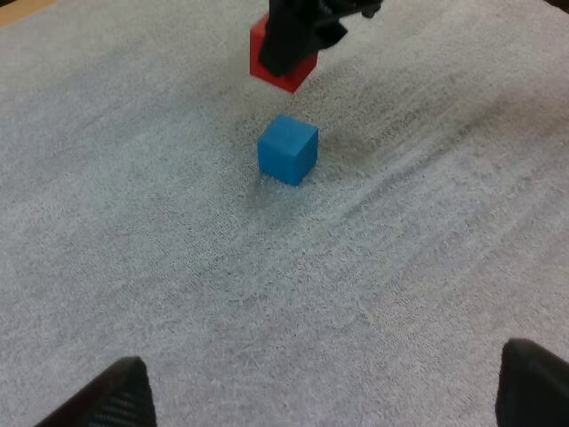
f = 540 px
Please estimate how far the blue cube at 288,149 lies from the red cube at 288,81. (in centimetres) Format: JSON
Answer:
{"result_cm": 6.6}
Between the point at 416,127 and the point at 421,65, how far is it? (in centimetres) Format: JSON
Answer:
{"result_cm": 9.4}
Estimate depth: the red cube at 288,81. (in centimetres) Format: JSON
Answer:
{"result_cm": 40.0}
How far apart, point to point, are the point at 492,297 and the point at 396,226? (in centimetres) Format: JSON
Answer:
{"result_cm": 9.4}
Along the viewing direction, how far away is the blue cube at 288,149? (in centimetres) Format: JSON
Answer:
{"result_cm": 45.0}
From this vantage point, how far off is the point at 492,297? (in centimetres) Format: JSON
Answer:
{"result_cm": 41.9}
Guess how far the point at 301,23 is from the lens. (in centimetres) Format: JSON
Answer:
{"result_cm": 33.2}
30 centimeters — is the point at 201,83 closer than that to the camera? Format: JSON
Answer:
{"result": false}
